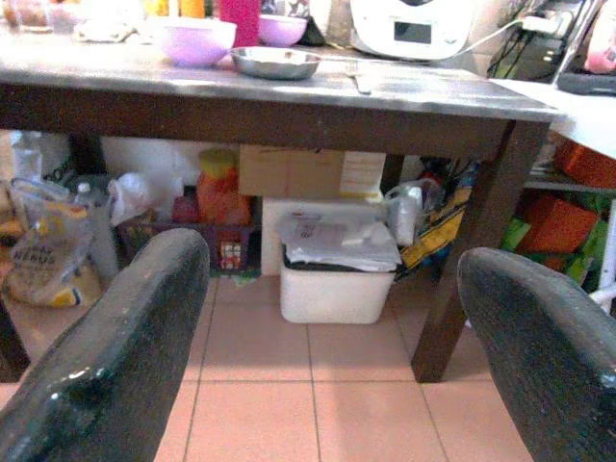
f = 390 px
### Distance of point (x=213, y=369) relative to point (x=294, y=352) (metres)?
approx. 0.213m

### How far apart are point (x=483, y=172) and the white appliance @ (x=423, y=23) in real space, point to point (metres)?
approx. 0.439m

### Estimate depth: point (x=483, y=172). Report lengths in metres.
approx. 0.736m

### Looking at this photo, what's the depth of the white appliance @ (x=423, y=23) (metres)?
approx. 0.933m

